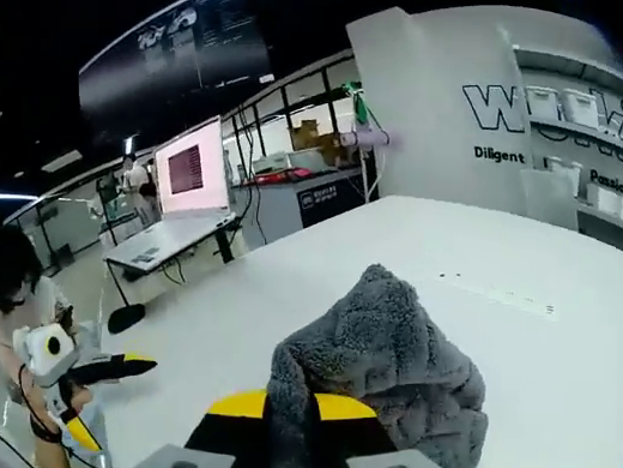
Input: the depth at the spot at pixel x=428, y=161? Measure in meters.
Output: Approx. 2.325 m.
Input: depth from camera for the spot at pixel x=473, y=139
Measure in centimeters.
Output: Approx. 194.5 cm.
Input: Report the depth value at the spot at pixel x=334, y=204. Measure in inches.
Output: Approx. 103.7 in.
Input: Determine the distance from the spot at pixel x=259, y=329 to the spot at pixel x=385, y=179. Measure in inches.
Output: Approx. 99.8 in.
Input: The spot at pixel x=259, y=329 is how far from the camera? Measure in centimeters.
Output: Approx. 43.9 cm.
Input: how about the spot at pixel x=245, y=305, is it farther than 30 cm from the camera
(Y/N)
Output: Y.
